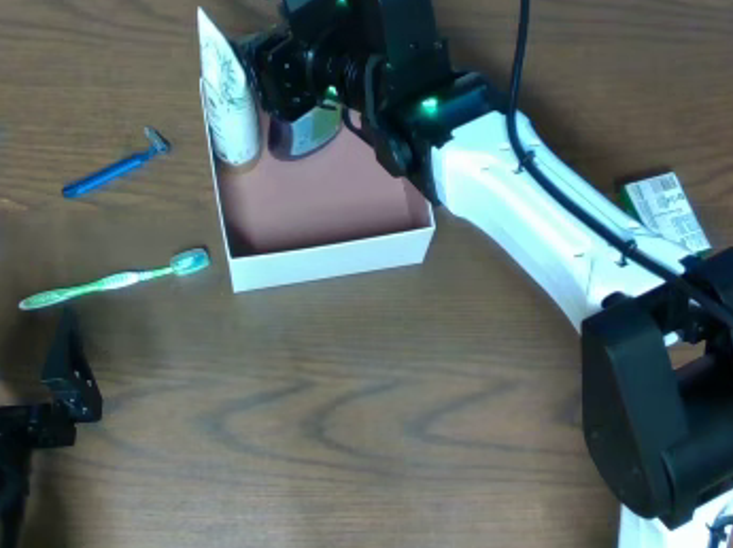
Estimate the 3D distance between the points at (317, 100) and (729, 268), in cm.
38.3
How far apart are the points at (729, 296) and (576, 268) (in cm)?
7.6
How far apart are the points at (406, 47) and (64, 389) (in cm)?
34.1
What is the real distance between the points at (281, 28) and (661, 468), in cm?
44.0
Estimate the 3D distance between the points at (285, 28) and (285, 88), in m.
0.05
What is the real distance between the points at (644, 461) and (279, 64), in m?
0.41
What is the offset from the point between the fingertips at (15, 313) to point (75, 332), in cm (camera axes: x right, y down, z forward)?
5.0, 1.4, -1.5
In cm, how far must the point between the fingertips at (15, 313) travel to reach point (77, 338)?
5.7
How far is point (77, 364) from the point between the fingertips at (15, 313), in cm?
6.7
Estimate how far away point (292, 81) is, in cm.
76.5
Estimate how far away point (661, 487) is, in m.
0.50
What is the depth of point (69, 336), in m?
0.73
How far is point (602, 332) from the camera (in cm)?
47.8
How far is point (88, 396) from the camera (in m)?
0.72
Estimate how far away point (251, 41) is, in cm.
76.1
